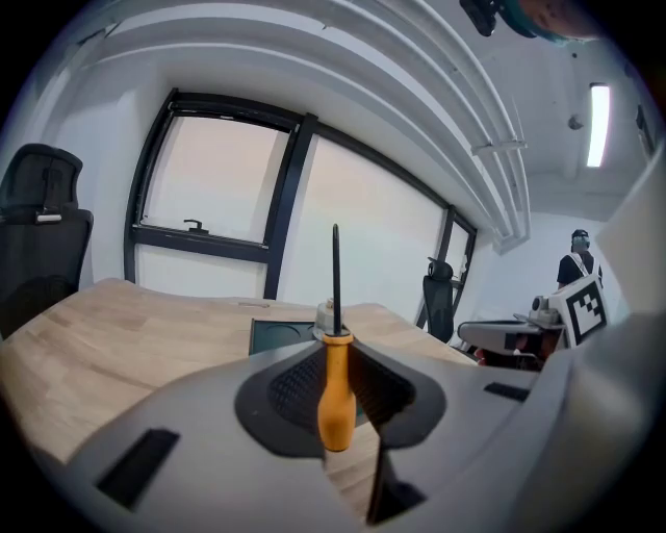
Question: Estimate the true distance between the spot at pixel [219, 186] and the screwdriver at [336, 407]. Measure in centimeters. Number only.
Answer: 99.2

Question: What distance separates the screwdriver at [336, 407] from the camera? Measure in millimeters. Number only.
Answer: 95

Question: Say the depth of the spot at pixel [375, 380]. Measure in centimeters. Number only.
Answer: 7.5

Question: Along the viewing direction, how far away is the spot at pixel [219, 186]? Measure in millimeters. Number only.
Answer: 676

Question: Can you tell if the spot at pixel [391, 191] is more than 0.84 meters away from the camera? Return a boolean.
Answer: true

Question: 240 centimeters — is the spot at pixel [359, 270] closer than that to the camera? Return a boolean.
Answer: true

